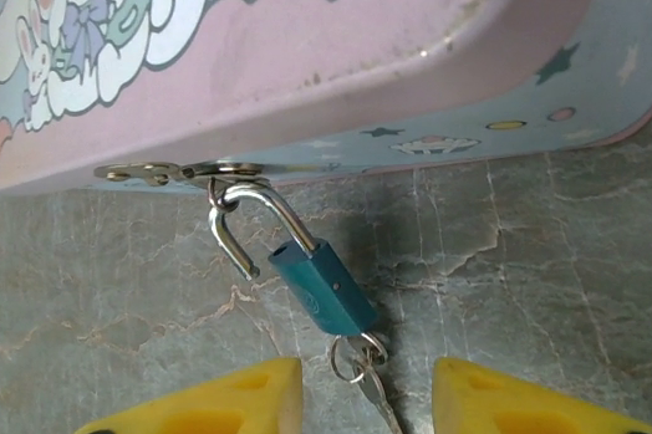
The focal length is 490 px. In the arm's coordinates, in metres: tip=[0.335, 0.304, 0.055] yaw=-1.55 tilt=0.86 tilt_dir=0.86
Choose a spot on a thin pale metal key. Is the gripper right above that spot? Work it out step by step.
Thin pale metal key: pixel (386, 408)
Spot straight below the gripper: (464, 348)
Offset right in the picture ≈ -0.023 m
Offset up in the picture ≈ -0.020 m
Picture right, in the arm's axes = (cos(yaw), sin(yaw)) = (cos(-1.55), sin(-1.55)) = (0.021, -1.000)
Picture up, in the arm's axes = (-sin(yaw), cos(yaw)) = (1.000, 0.021)
Move = offset right · picture right + offset up · picture up = -0.023 · (0.021, -1.000) + (-0.020) · (1.000, 0.021) = (-0.020, 0.023) m
Target = tip + move = (0.335, 0.304) + (-0.020, 0.023) = (0.315, 0.327) m
Distance to move = √((-0.020)² + 0.023²) = 0.030 m
Lined up (within 0.02 m)? 0.030 ≥ 0.02, so no
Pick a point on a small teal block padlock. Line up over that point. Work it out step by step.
Small teal block padlock: pixel (325, 287)
Spot straight below the gripper: (464, 348)
Offset right in the picture ≈ -0.023 m
Offset up in the picture ≈ 0.015 m
Picture right, in the arm's axes = (cos(yaw), sin(yaw)) = (cos(-1.55), sin(-1.55)) = (0.021, -1.000)
Picture up, in the arm's axes = (-sin(yaw), cos(yaw)) = (1.000, 0.021)
Move = offset right · picture right + offset up · picture up = -0.023 · (0.021, -1.000) + 0.015 · (1.000, 0.021) = (0.015, 0.023) m
Target = tip + move = (0.335, 0.304) + (0.015, 0.023) = (0.350, 0.327) m
Distance to move = √(0.015² + 0.023²) = 0.027 m
Lined up before moving (within 0.02 m)? 0.027 ≥ 0.02, so no
